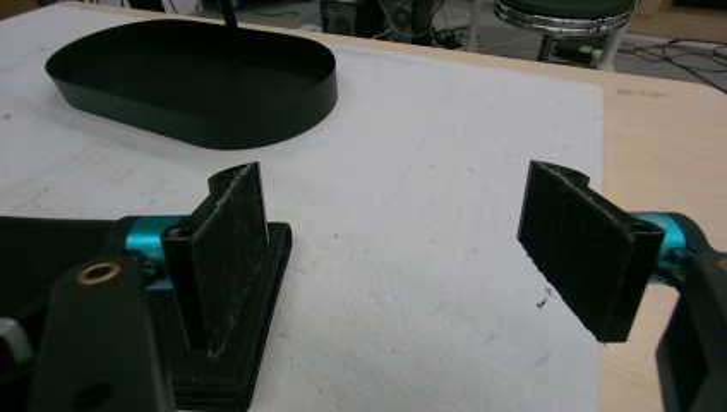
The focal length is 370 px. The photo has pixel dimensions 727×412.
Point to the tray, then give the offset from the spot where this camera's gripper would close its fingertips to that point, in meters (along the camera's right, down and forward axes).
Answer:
(213, 124), offset (-0.117, -0.068, 0.156)

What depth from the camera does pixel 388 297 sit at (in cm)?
18.8

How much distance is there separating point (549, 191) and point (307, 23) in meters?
2.598

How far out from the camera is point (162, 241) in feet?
0.251

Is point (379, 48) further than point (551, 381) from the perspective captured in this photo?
Yes

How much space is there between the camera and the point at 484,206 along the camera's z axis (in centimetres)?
23.0

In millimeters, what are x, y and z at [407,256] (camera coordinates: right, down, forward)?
(25, 28, 205)

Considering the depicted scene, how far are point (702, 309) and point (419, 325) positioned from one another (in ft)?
0.408

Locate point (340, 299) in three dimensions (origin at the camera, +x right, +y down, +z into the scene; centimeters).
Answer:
(-1.1, 4.7, 18.8)

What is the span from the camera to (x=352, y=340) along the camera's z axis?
0.567ft

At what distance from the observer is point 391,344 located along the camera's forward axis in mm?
171

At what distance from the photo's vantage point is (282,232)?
8.05 inches

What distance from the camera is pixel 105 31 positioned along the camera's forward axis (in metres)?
0.401

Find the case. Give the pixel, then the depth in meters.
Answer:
[240, 357], 0.154 meters

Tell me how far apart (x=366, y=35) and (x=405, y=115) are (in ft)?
4.706

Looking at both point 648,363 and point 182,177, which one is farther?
point 182,177

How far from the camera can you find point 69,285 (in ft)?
0.208

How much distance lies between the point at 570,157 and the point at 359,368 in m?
0.206

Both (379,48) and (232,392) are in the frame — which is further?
(379,48)
